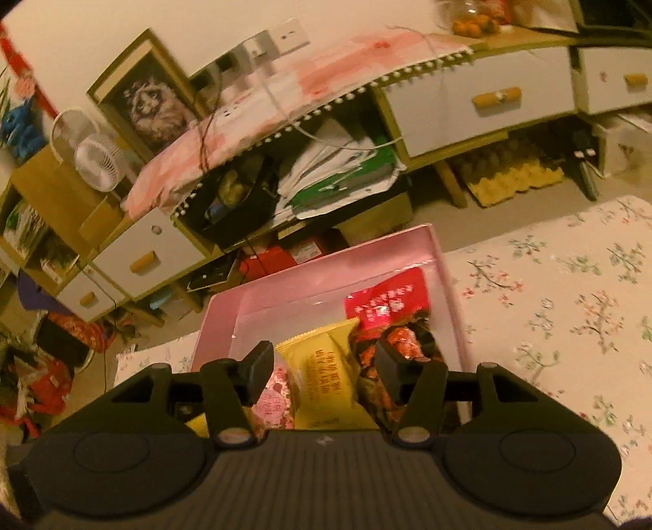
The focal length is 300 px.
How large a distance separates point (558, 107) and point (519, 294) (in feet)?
1.955

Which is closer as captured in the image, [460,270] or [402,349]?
[402,349]

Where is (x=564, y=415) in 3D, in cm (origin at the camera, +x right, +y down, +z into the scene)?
(5.9, 3.4, 5.1)

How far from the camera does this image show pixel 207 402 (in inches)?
2.65

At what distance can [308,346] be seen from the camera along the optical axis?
22.3 cm

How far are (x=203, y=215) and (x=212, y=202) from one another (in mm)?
55

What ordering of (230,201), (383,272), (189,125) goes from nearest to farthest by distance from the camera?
(383,272) < (230,201) < (189,125)

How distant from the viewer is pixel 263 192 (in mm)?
662

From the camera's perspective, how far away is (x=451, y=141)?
1.803 ft

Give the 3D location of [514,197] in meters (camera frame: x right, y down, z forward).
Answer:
(0.493, -0.207, 0.654)

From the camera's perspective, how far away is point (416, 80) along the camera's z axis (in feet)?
1.501

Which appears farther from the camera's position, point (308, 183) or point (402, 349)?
point (308, 183)

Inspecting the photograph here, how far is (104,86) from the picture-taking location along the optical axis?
578 millimetres

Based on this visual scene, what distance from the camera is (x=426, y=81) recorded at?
45.8 cm

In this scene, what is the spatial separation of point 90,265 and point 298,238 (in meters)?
0.671

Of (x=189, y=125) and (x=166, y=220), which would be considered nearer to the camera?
(x=166, y=220)

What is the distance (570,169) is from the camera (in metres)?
0.569

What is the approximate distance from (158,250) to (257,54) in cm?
57.5

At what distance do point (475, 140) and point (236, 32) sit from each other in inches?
25.73

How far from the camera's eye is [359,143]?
1.986ft

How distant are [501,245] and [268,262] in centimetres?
61.7

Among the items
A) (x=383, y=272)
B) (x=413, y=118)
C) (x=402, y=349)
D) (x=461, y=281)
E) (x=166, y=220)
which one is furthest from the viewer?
(x=166, y=220)

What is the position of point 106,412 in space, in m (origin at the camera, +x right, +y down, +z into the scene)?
(-0.052, 0.032, 0.053)
